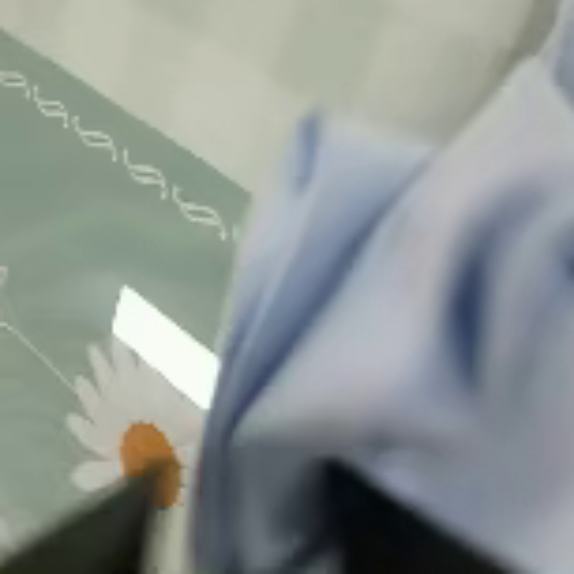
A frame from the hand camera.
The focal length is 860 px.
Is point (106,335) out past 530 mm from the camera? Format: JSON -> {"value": false}
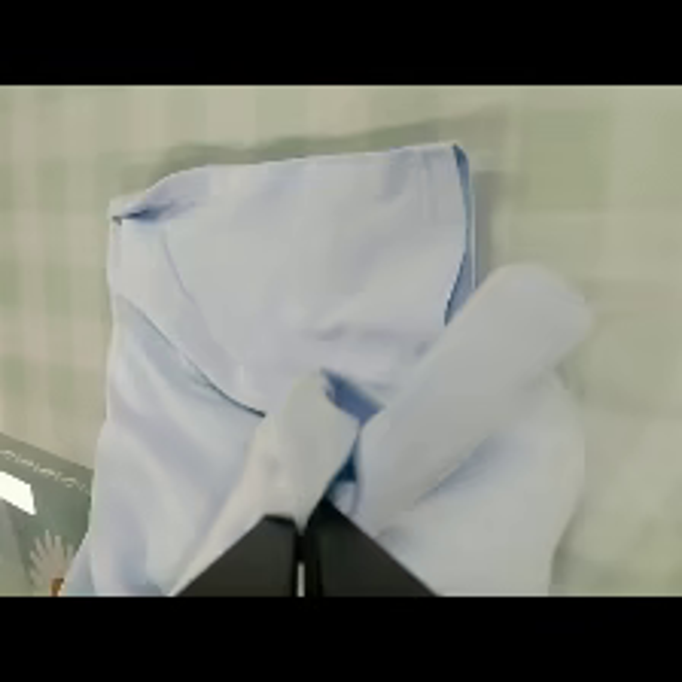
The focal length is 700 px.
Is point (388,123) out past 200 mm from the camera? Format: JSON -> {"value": true}
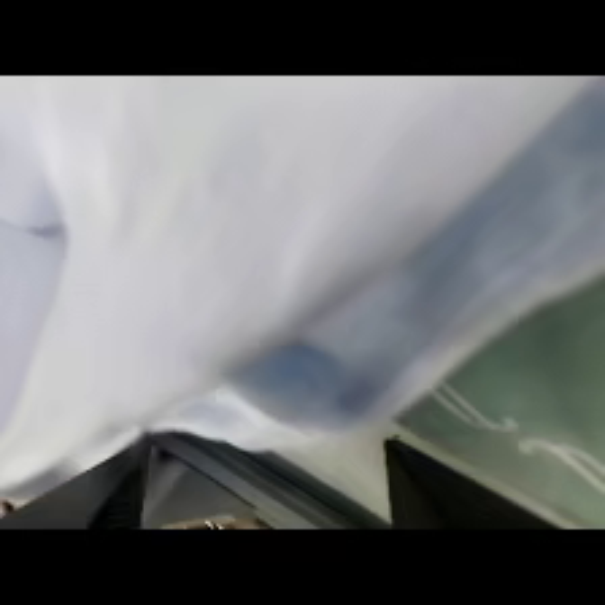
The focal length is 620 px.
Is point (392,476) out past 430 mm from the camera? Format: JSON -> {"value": false}
